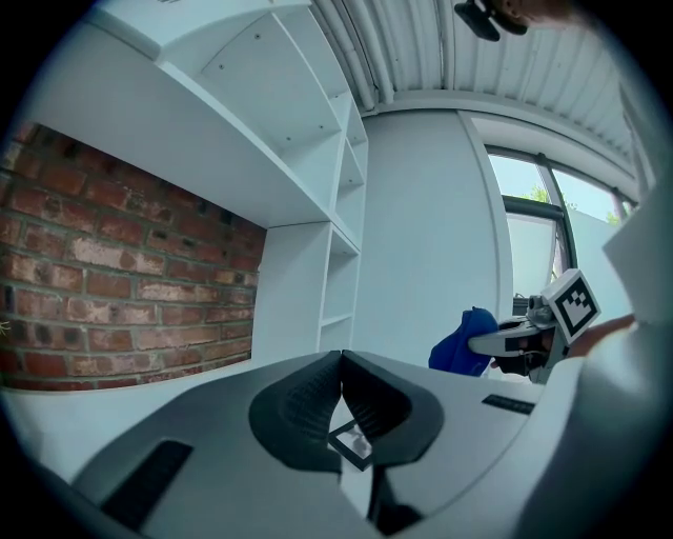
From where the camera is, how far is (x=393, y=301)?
2.869 feet

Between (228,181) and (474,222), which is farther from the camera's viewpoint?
(474,222)

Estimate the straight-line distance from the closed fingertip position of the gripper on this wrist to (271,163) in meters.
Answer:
0.26

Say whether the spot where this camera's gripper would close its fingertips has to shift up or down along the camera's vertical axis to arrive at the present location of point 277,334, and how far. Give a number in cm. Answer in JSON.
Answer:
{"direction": "down", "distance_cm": 12.0}

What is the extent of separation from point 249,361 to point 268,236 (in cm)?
39.8

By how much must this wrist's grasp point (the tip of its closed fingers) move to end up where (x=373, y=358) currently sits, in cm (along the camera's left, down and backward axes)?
(-1.4, 0.4, 1.4)

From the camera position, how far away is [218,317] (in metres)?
0.41

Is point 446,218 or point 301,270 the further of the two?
point 446,218

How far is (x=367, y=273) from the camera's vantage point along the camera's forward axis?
956 millimetres

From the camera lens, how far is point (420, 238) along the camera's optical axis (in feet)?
2.86

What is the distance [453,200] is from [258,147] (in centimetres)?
108.5

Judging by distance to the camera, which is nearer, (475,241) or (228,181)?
(228,181)

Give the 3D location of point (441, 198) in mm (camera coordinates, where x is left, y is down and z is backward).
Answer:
(-630, -459, -856)

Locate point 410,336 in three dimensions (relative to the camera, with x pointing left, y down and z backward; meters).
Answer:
(-0.387, 0.364, -0.809)

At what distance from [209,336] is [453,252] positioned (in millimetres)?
1157

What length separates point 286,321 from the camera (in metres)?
0.40

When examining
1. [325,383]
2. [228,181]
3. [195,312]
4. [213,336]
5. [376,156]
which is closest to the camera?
[325,383]

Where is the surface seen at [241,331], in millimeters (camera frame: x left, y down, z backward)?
(349, 211, -486)

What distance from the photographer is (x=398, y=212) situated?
941 mm

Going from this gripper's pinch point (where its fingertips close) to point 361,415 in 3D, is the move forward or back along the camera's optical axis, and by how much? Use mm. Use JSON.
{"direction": "back", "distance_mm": 31}

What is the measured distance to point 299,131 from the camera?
0.42m

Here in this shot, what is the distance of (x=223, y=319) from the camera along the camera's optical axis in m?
0.42

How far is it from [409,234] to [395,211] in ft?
0.59

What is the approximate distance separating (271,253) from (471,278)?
3.223ft

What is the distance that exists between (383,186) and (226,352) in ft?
4.01

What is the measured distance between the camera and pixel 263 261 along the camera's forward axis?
1.500ft

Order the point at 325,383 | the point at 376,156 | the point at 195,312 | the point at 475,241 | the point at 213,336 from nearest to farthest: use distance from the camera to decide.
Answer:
1. the point at 325,383
2. the point at 195,312
3. the point at 213,336
4. the point at 475,241
5. the point at 376,156
